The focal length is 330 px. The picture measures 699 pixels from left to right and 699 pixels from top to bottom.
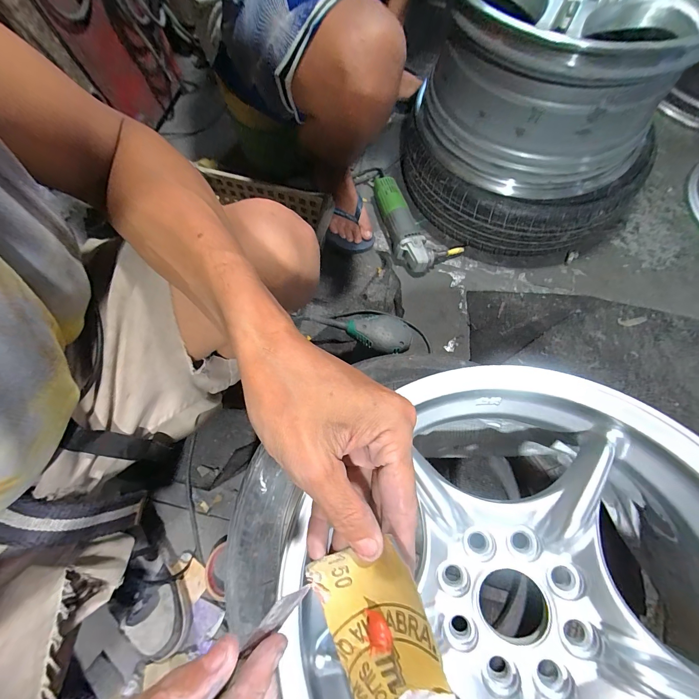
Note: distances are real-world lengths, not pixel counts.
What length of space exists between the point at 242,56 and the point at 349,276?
1.397 ft

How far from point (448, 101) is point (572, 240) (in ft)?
1.236

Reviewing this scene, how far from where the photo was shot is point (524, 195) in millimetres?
634

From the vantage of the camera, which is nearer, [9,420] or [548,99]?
[9,420]

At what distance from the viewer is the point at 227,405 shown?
0.604 metres

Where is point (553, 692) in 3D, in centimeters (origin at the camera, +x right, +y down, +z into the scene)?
(16.1, 27.0, 25.7)

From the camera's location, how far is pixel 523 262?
0.761 meters

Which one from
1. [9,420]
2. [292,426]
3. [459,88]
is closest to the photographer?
[292,426]

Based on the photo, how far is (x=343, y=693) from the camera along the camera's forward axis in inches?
11.48

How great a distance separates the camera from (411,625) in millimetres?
154

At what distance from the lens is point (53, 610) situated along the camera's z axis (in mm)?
317

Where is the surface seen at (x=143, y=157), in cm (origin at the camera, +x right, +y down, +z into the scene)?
(-15.1, -14.1, 23.9)

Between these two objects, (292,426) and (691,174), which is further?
(691,174)

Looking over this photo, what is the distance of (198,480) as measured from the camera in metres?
0.613

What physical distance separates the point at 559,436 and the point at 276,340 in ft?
1.154

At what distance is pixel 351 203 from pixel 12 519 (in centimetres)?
78.1

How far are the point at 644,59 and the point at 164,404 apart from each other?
0.715 m

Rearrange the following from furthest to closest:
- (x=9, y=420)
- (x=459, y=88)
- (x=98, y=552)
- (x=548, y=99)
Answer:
(x=459, y=88) → (x=548, y=99) → (x=98, y=552) → (x=9, y=420)

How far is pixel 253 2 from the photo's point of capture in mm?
458

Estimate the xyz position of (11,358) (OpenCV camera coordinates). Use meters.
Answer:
(-0.210, 0.006, 0.203)

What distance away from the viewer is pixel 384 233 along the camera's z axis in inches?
31.92

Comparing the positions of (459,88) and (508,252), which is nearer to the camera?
(459,88)

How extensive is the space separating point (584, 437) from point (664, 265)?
0.701m
